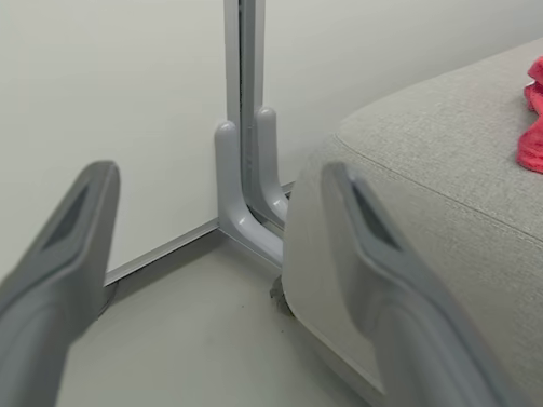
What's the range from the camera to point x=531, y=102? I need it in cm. about 47.8 cm
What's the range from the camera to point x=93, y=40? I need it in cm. about 57.2 cm
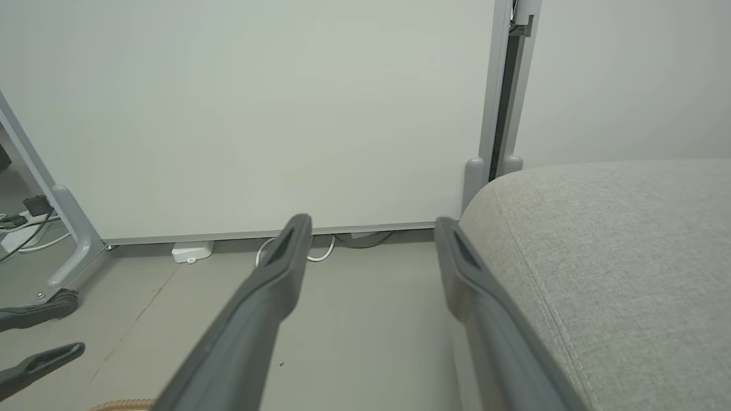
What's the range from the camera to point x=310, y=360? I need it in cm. about 56.7 cm
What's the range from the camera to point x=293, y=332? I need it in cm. about 61.7 cm
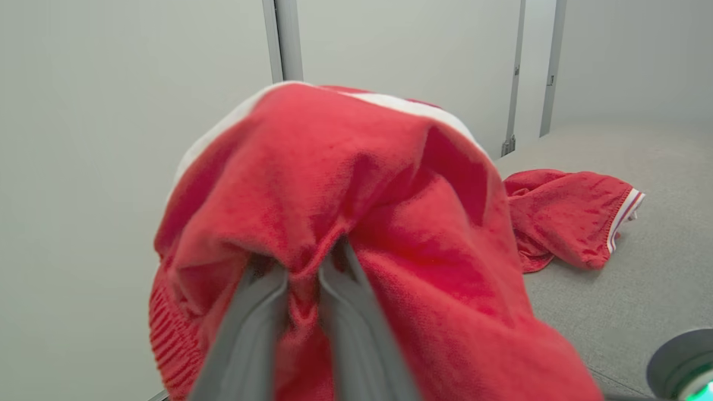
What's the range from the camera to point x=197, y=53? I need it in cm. about 57.6 cm
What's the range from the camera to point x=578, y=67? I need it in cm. about 131.0 cm
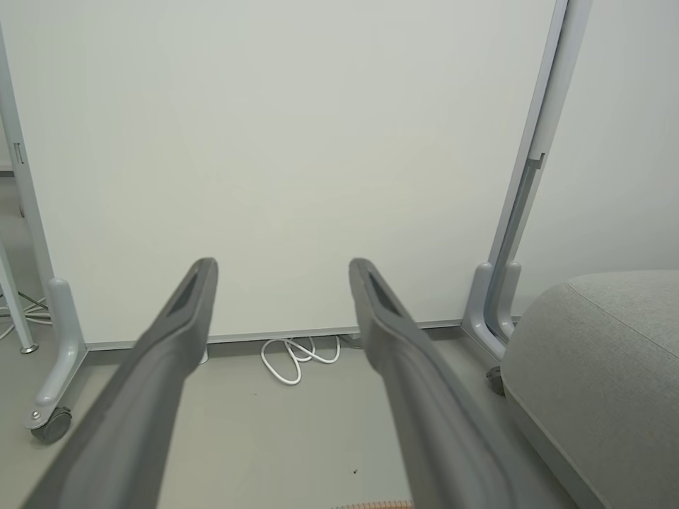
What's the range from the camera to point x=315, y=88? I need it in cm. about 61.0 cm
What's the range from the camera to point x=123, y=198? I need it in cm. about 59.9 cm
